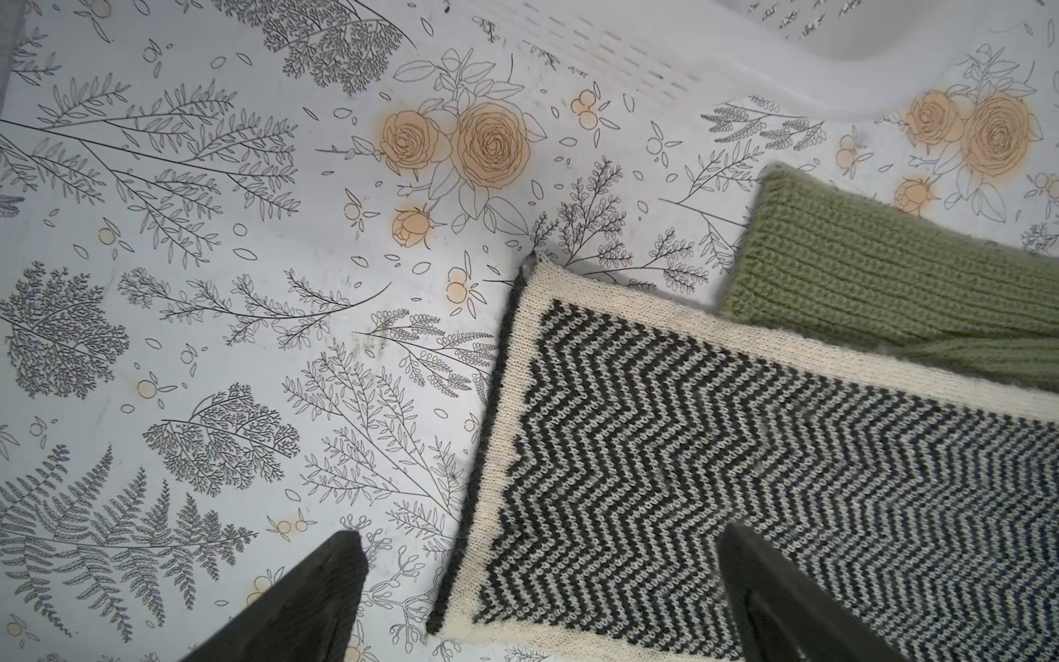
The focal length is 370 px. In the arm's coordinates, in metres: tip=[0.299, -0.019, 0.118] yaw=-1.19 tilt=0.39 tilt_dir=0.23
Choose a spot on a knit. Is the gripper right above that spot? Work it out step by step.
Knit: pixel (667, 421)
Spot straight below the gripper: (522, 415)
Error right in the image ≈ 0.081 m
Error up in the image ≈ -0.005 m
Image right, in the arm's axes = (cos(yaw), sin(yaw)) = (cos(-1.19), sin(-1.19)) = (0.372, -0.928)
Image up, in the arm's axes = (-sin(yaw), cos(yaw)) = (0.928, 0.372)
Move = error right × image right + error up × image up = 0.081 × (0.372, -0.928) + (-0.005) × (0.928, 0.372) = (0.025, -0.077) m
Target = tip + move = (0.299, -0.019) + (0.025, -0.077) = (0.324, -0.096) m
Distance to move = √(0.025² + (-0.077)²) = 0.081 m
Lined up (within 0.02 m)? 0.081 ≥ 0.02, so no
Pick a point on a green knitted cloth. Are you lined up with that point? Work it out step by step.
Green knitted cloth: pixel (851, 272)
Spot straight below the gripper: (522, 415)
Error right in the image ≈ 0.177 m
Error up in the image ≈ 0.071 m
Image right, in the arm's axes = (cos(yaw), sin(yaw)) = (cos(-1.19), sin(-1.19)) = (0.372, -0.928)
Image up, in the arm's axes = (-sin(yaw), cos(yaw)) = (0.928, 0.372)
Move = error right × image right + error up × image up = 0.177 × (0.372, -0.928) + 0.071 × (0.928, 0.372) = (0.132, -0.138) m
Target = tip + move = (0.299, -0.019) + (0.132, -0.138) = (0.431, -0.157) m
Distance to move = √(0.132² + (-0.138)²) = 0.191 m
Lined up (within 0.02 m)? 0.191 ≥ 0.02, so no
